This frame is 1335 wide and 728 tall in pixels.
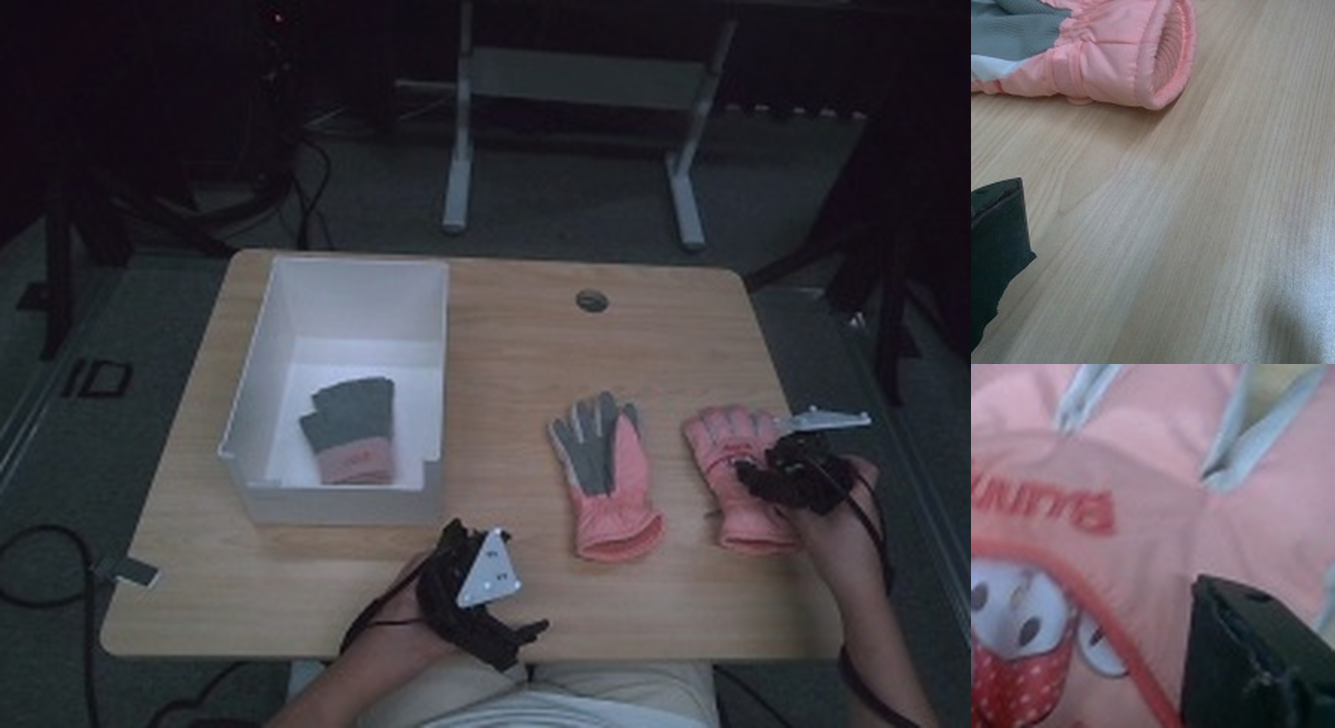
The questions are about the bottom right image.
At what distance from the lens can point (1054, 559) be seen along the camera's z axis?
13.0 cm

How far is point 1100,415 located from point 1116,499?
1.06 inches

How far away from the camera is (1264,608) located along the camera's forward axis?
0.314 ft

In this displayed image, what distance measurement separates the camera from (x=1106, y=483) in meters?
0.148

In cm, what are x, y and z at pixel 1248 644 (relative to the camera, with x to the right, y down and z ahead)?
(1.1, 1.2, 8.8)

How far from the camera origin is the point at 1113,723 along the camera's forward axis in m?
0.117

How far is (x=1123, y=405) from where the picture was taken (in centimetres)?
16.4

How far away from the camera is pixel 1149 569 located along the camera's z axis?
0.444ft

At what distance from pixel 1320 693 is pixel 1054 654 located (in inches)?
2.24

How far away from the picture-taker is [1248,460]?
164mm

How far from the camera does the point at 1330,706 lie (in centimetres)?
7.5

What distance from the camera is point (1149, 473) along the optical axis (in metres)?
0.154

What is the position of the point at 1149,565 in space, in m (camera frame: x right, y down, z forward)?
(-0.001, 0.004, 0.136)

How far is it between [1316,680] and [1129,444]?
0.091 m

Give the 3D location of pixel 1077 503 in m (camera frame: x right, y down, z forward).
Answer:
(-0.015, -0.008, 0.141)
